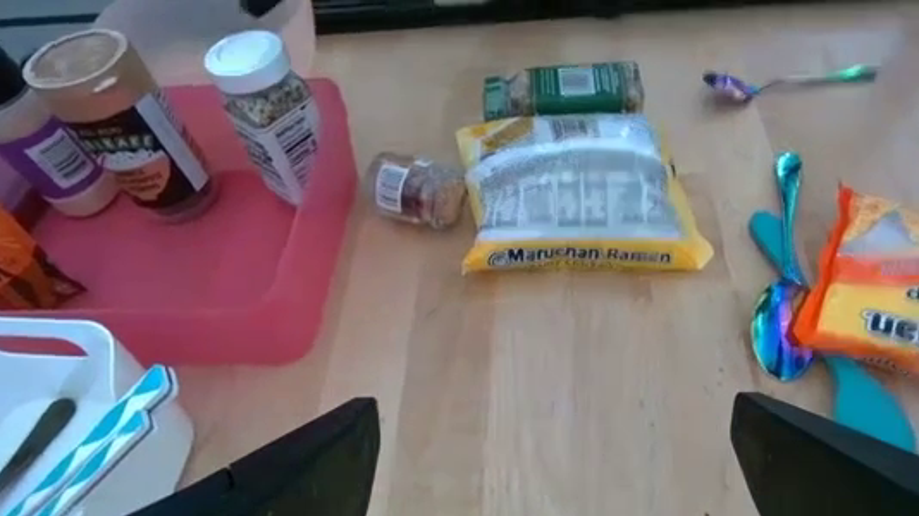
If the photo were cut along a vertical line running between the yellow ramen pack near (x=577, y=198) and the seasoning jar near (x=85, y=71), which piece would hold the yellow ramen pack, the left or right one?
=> right
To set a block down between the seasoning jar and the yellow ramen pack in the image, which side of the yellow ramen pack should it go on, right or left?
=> left
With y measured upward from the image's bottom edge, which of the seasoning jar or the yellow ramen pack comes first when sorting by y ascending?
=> the yellow ramen pack
